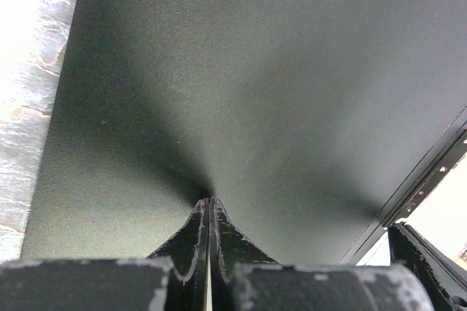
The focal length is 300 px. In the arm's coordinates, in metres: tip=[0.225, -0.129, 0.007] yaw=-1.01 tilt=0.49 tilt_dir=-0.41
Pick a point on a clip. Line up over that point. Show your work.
Clip: pixel (436, 175)
Where the gripper would land: (205, 201)
Offset right in the picture ≈ 0.197 m
Offset up in the picture ≈ -0.040 m, after correcting for the viewing angle (in raw pixels, the point is above the landing spot)
Picture right, in the arm's axes = (cos(yaw), sin(yaw)) = (cos(-1.01), sin(-1.01)) = (0.532, -0.847)
Picture up, in the arm's axes = (-sin(yaw), cos(yaw)) = (0.847, 0.532)
Move = offset right * picture right + offset up * picture up = 0.197 * (0.532, -0.847) + (-0.040) * (0.847, 0.532) = (0.071, -0.188) m
Goal = tip + move = (0.225, -0.129) + (0.071, -0.188) = (0.296, -0.317) m
Distance to move = sqrt(0.071^2 + (-0.188)^2) = 0.201 m
Already lined up (within 0.02 m)? 0.201 >= 0.02, so no
